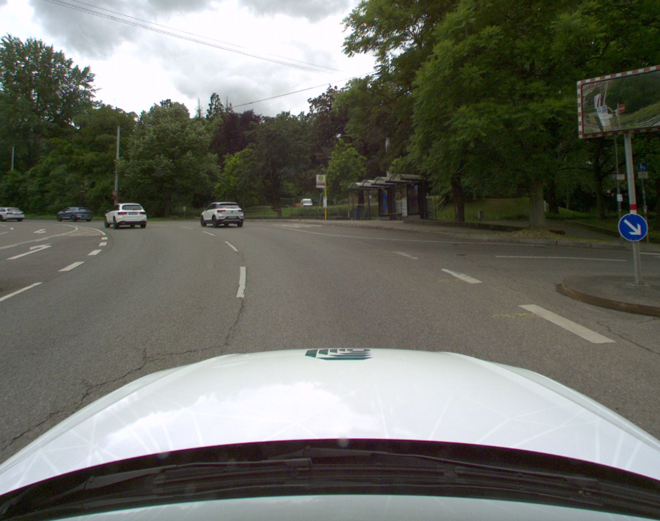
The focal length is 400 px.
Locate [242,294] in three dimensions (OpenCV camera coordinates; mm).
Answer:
(-1466, 528, 6860)

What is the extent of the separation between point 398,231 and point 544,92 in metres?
9.33

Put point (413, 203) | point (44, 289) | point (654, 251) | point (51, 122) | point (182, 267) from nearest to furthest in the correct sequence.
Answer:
1. point (44, 289)
2. point (182, 267)
3. point (654, 251)
4. point (413, 203)
5. point (51, 122)

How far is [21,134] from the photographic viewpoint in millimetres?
56218

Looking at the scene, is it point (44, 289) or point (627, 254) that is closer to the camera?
point (44, 289)

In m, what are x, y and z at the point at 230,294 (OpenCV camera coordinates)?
(-1.68, 0.54, 6.92)

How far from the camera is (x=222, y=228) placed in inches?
896

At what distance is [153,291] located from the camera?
7304 mm

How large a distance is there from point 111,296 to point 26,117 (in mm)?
60716

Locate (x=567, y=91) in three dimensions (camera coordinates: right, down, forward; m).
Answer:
(6.51, -4.55, 10.23)

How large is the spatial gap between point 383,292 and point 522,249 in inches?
274

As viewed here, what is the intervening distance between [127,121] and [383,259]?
55.9 m

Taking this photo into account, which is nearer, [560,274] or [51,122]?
[560,274]

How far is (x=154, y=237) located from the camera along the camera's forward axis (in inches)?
705

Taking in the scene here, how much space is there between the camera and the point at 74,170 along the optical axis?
170 feet

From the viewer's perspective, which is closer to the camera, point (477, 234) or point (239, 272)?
point (239, 272)

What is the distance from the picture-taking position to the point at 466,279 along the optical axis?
7.48 meters

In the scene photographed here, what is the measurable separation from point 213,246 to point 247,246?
1263 mm

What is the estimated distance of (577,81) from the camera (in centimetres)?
597

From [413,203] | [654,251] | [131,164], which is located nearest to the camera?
[654,251]

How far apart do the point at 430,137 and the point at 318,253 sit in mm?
8490

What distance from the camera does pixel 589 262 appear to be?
9.33 metres

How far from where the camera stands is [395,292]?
6.77 m
